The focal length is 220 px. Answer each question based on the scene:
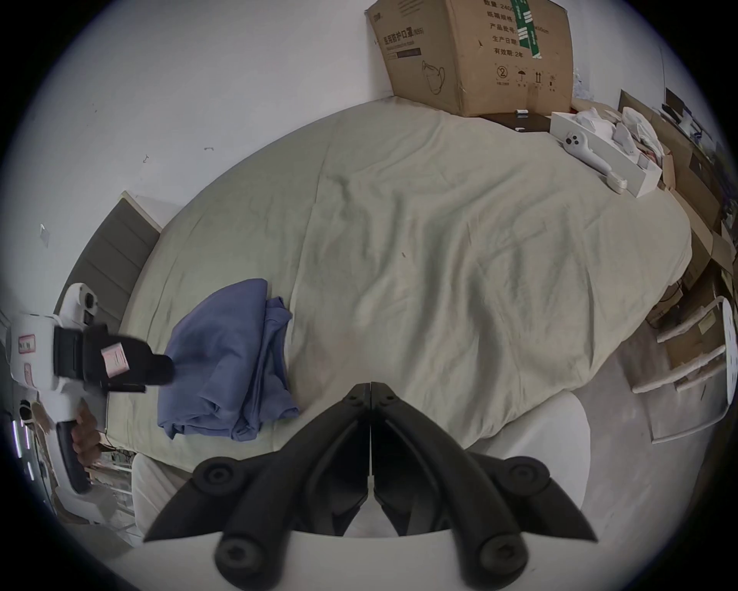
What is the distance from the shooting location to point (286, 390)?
7.31 inches

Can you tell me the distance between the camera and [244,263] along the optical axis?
1.060ft

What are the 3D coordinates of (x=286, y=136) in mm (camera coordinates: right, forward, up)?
(-368, 766, 716)

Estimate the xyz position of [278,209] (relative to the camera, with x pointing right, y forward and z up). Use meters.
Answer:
(-0.174, 0.379, 0.168)

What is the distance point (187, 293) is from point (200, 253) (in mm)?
122

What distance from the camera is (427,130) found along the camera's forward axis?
0.404 m

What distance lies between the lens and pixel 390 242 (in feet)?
0.822

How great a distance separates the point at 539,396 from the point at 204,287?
1.641 ft

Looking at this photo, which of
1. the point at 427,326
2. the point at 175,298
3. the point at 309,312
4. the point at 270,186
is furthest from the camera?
the point at 270,186

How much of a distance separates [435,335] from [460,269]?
0.074m

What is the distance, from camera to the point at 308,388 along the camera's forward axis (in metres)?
0.191

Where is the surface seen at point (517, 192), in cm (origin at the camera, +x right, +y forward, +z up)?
(21.0, 24.0, 14.7)

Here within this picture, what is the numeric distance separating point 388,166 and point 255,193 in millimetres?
353

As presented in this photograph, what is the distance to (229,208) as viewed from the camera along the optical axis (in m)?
0.493

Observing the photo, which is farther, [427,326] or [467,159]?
[467,159]

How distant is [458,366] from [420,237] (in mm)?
148

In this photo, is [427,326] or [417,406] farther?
[427,326]

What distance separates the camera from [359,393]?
0.302ft

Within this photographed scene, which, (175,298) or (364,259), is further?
(175,298)

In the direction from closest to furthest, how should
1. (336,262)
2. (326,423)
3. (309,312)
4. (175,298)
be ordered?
(326,423) → (309,312) → (336,262) → (175,298)

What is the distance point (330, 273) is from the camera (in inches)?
9.98

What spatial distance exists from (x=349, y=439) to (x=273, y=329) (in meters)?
0.176

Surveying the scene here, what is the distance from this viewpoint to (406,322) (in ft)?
0.646
